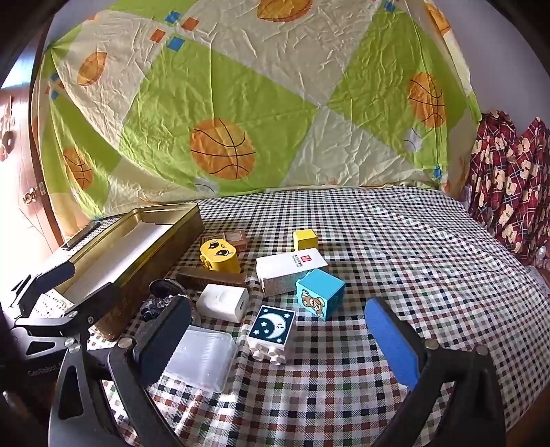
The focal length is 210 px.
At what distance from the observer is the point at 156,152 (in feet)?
1.454

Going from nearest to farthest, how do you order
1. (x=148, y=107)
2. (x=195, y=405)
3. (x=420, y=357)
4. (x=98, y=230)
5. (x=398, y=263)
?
(x=420, y=357), (x=195, y=405), (x=398, y=263), (x=148, y=107), (x=98, y=230)

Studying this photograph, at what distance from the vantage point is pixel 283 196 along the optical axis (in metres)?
0.508

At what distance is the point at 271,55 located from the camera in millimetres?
339

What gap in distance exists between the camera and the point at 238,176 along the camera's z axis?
0.491 metres

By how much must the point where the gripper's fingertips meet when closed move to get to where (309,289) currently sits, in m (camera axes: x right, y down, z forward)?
(0.030, 0.013, 0.066)

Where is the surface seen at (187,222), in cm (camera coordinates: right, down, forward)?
(-15.3, -2.3, 33.9)

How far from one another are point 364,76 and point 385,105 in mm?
87

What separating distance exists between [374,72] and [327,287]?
0.500m

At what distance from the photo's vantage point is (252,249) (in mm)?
319

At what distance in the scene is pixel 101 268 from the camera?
0.287m

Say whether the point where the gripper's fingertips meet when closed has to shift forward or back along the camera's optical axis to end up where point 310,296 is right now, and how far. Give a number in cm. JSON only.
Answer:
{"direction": "forward", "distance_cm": 6.6}

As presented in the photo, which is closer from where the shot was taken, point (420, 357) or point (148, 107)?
point (420, 357)

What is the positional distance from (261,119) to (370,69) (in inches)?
11.73

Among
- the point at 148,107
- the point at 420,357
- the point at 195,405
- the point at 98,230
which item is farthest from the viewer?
the point at 98,230

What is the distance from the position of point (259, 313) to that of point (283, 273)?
0.063 m

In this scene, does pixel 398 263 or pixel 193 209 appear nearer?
pixel 398 263

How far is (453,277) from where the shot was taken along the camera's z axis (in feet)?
0.685

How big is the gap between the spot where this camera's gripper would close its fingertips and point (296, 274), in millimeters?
99

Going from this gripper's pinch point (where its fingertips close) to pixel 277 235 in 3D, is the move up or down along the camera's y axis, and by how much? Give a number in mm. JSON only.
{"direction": "up", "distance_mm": 39}

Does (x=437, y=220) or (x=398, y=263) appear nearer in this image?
(x=398, y=263)

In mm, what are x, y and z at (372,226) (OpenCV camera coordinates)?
(167, -18, 347)

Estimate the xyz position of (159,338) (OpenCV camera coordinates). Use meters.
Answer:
(-0.049, 0.042, 0.070)

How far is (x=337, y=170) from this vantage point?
1.595ft

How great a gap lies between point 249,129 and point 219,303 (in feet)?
1.256

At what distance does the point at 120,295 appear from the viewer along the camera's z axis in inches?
4.81

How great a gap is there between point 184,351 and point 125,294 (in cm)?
11.6
